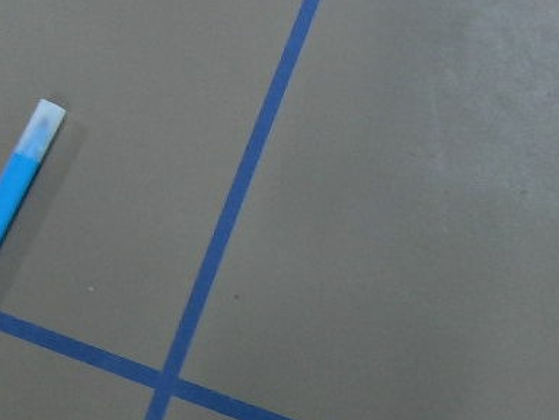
From where the camera sits, does the spot at (130, 69) lie nearer than the spot at (345, 331)? (yes/no)
no
Which object, the spot at (157, 142) or the spot at (536, 346), has more distance to the camera?
the spot at (157, 142)
What's the distance between the spot at (130, 69) and the spot at (108, 321)?
15.4 cm
Please report the distance between the lens and the spot at (108, 321).
39.6 cm
What is the distance between the spot at (434, 60) and the spot at (536, 346), measured point to point?
17.4 cm
From the camera, how far is the spot at (434, 60)?
39.2 cm
